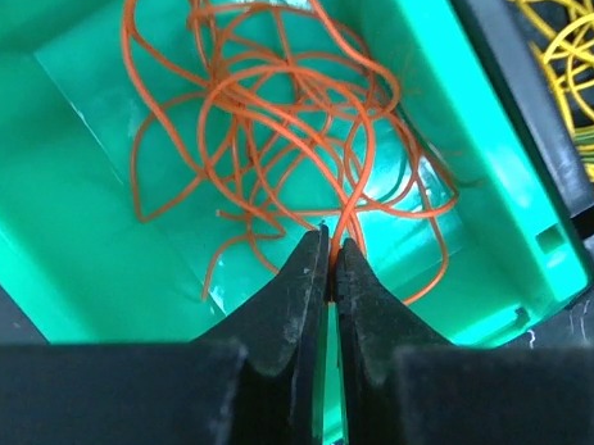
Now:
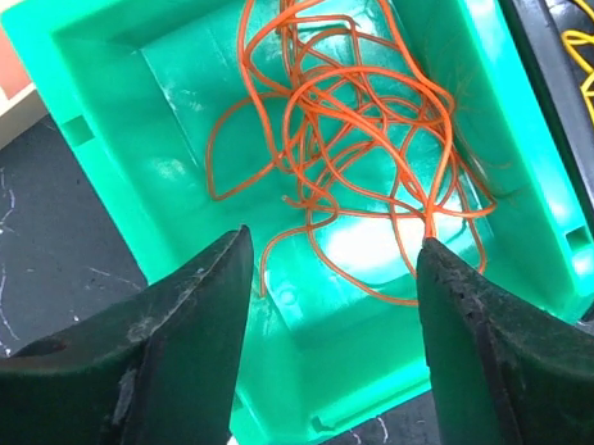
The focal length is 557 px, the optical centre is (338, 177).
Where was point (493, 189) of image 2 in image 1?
[454, 175]
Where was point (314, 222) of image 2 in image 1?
[257, 235]
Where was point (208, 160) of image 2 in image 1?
[133, 175]
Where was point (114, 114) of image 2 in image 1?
out of view
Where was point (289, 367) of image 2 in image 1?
hidden
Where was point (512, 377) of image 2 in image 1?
on the gripper
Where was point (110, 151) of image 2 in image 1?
out of view
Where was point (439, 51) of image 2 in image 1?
[375, 28]
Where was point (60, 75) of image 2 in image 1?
out of view
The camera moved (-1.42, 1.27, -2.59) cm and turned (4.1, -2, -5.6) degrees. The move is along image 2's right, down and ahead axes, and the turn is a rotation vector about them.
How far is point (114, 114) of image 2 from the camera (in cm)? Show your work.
In image 1: out of view, so can't triangulate
Estimated depth ≈ 15.9 cm
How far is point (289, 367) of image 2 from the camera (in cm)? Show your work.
In image 1: hidden, so can't triangulate
Estimated depth ≈ 21.6 cm
